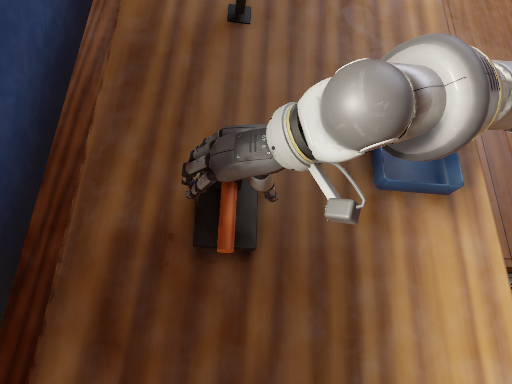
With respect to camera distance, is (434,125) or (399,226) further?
(399,226)

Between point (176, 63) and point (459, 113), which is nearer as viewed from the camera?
point (459, 113)

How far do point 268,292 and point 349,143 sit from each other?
0.238m

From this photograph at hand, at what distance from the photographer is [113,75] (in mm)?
548

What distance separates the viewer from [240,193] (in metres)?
0.487

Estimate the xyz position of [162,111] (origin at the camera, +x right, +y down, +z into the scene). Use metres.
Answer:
(-0.136, -0.117, 0.535)

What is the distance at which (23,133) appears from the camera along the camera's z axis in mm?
637

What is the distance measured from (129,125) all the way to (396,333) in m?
0.450

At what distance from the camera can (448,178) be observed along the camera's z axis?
548mm

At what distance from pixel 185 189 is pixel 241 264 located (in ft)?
0.412

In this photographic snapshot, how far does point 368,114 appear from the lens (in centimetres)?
26.9

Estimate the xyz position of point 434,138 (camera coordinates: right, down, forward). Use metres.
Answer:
(0.163, -0.049, 0.334)

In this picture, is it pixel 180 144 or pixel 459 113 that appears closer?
pixel 459 113

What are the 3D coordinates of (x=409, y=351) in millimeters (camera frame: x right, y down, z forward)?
(189, 196, 451)

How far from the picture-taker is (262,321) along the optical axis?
441 mm

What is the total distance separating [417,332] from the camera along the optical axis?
46.1 cm

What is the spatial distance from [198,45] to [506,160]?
1560 millimetres

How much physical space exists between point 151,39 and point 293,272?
16.63 inches

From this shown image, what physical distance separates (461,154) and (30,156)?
74.0 centimetres

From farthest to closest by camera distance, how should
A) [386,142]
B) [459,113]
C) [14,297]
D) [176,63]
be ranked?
[14,297], [176,63], [459,113], [386,142]

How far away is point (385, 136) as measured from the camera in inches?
11.03

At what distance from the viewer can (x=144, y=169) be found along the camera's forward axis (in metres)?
0.496

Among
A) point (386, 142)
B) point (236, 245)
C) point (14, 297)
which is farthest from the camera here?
point (14, 297)
